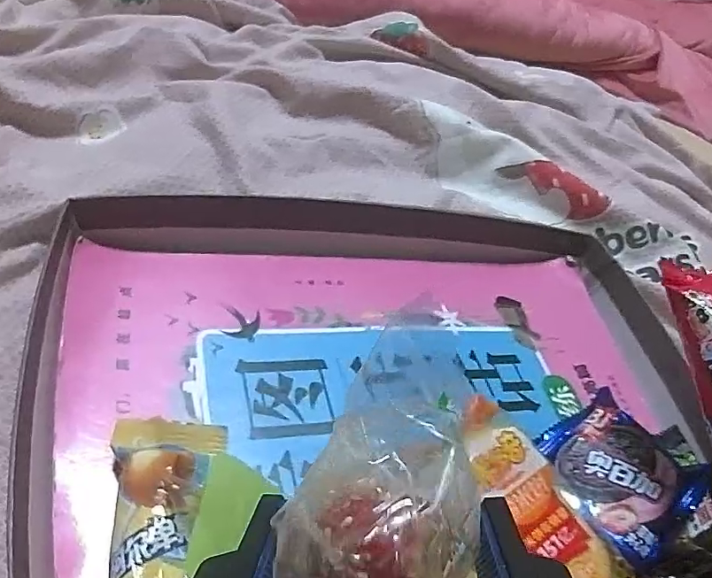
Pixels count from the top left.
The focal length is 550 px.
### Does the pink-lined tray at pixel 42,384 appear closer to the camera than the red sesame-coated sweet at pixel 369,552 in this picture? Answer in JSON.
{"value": false}

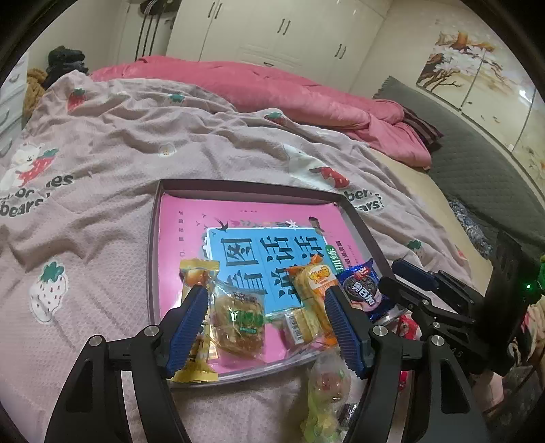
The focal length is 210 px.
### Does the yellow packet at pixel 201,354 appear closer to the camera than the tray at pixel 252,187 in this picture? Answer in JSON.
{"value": true}

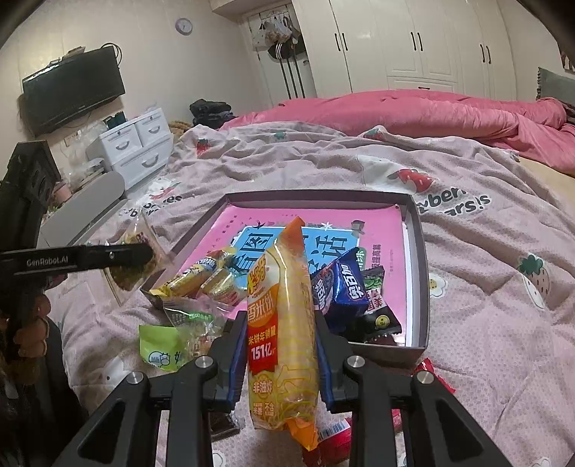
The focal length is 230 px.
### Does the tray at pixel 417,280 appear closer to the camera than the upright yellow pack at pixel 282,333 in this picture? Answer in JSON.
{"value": false}

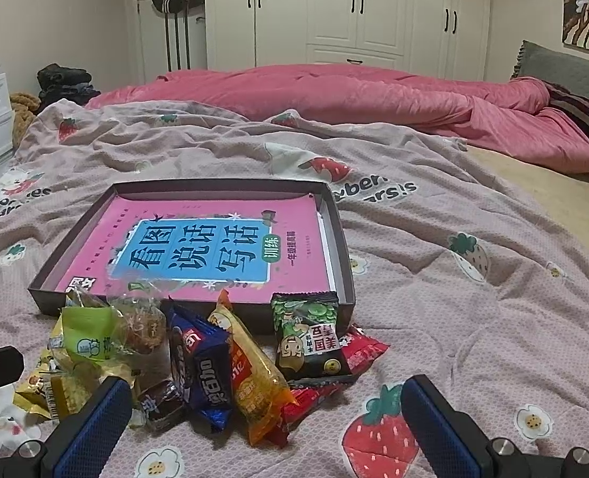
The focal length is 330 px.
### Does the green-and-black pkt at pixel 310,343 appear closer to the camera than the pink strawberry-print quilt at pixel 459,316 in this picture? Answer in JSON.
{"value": true}

